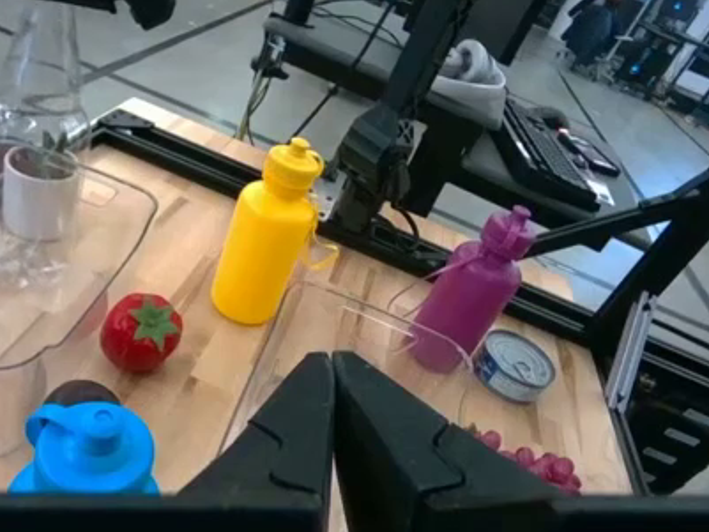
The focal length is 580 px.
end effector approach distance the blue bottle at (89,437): 0.09 metres.
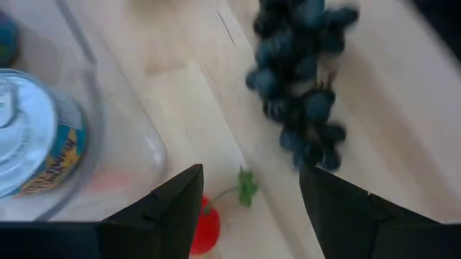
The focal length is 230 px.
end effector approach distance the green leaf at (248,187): 0.05 metres.
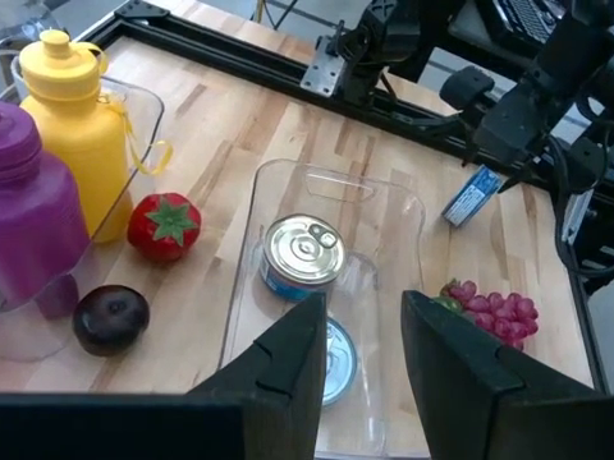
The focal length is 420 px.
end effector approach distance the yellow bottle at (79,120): 0.22 metres.
